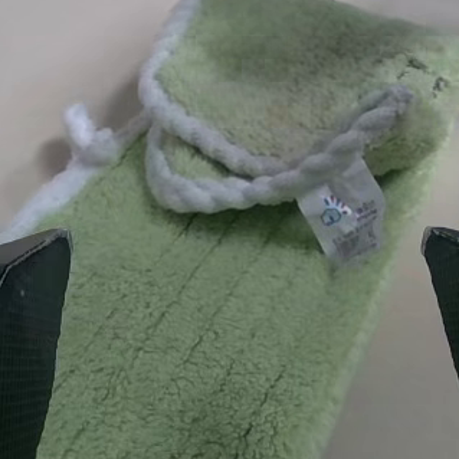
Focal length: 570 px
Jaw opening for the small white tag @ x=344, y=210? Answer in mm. Roughly 25mm.
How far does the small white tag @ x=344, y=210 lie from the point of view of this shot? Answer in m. It's 0.178m away.
